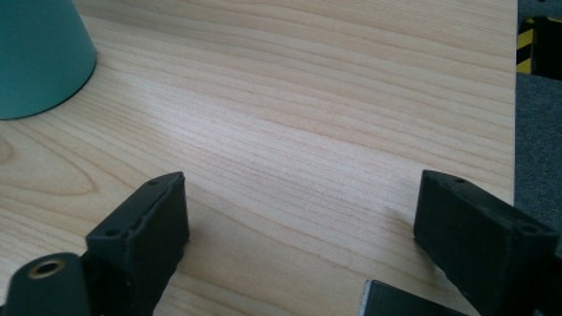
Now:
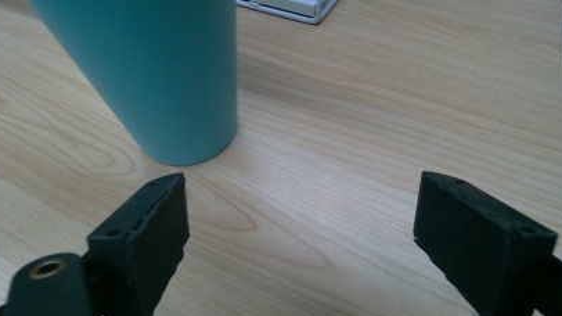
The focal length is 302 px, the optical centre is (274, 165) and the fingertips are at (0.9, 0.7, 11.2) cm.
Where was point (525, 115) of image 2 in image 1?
[461, 31]
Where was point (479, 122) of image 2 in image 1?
[405, 42]
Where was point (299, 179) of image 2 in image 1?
[164, 125]
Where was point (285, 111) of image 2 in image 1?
[162, 44]
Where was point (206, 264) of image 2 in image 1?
[20, 242]
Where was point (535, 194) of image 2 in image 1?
[462, 123]
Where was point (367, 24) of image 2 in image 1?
out of view
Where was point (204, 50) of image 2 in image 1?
out of view
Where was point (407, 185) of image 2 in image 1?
[304, 122]
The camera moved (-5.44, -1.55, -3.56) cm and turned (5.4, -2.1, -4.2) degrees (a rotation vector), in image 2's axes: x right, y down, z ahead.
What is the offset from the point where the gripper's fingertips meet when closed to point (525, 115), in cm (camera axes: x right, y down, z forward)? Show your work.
In image 1: (461, 31)
Lens distortion: small
Corrected for the turn = (461, 31) rotated by (-5.4, 2.1, 4.2) degrees = (478, 75)
Parallax in x = 478 - 525 = -47 px
Pixels from centre = 478 - 274 = 204 px
Depth = (focal length * move right - pixels from centre * move ahead) / parallax = (302 * (-5.44) - 204 * (-3.56)) / (-47) = (-1642.88 - (-726.24)) / (-47) = -916.64 / (-47) = 19.5 cm
Right of the camera ~ 16.4 cm
Down from the camera ~ -3.3 cm
From the fingertips = (right, down, depth) - fingertips = (16.4, -3.3, 19.5) - (0.9, 0.7, 11.2) = (15.5, -4.0, 8.3) cm
If I closed now, would that point be between the fingertips? no
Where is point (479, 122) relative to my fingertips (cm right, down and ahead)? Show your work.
In image 1: (405, 42)
Lens distortion: small
Corrected for the turn = (405, 42) rotated by (-5.4, 2.1, 4.2) degrees = (422, 82)
Parallax in x = 422 - 479 = -57 px
Pixels from centre = 422 - 274 = 148 px
Depth = (focal length * move right - pixels from centre * move ahead) / parallax = (302 * (-5.44) - 148 * (-3.56)) / (-57) = (-1642.88 - (-526.88)) / (-57) = -1116 / (-57) = 19.6 cm
Right of the camera ~ 13.5 cm
Down from the camera ~ -2.8 cm
From the fingertips = (right, down, depth) - fingertips = (13.5, -2.8, 19.6) - (0.9, 0.7, 11.2) = (12.6, -3.5, 8.4) cm
If I closed now, would that point be between the fingertips? no
